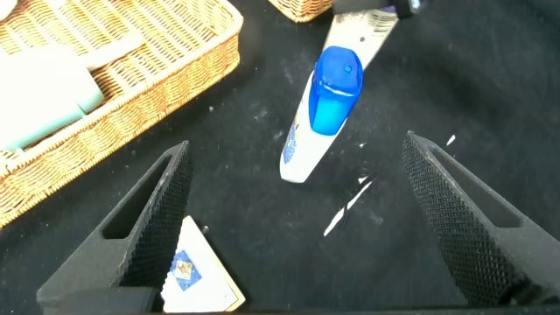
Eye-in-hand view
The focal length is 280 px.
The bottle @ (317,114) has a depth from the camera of 7.7 inches.
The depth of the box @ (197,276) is 10.2 inches.
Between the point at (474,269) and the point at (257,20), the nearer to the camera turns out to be the point at (474,269).
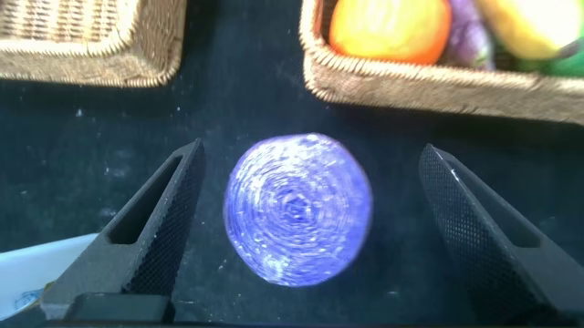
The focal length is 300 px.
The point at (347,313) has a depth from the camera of 8.8 inches.
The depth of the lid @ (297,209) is 4.7 inches.
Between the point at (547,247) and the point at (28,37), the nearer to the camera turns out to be the point at (547,247).
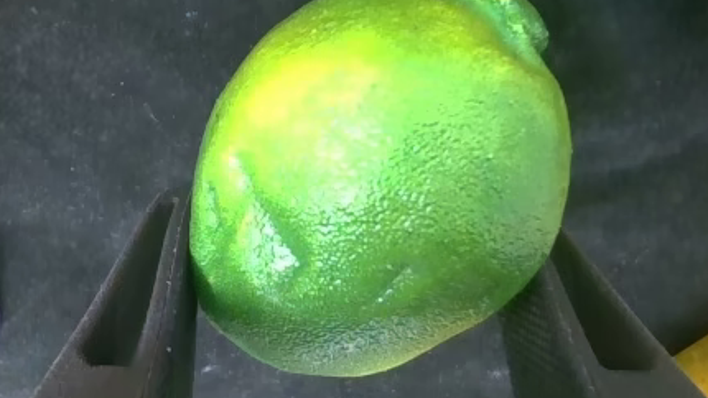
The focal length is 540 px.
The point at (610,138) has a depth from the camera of 5.0 inches.
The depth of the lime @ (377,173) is 3.2 inches.
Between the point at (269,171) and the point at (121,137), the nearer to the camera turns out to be the point at (269,171).
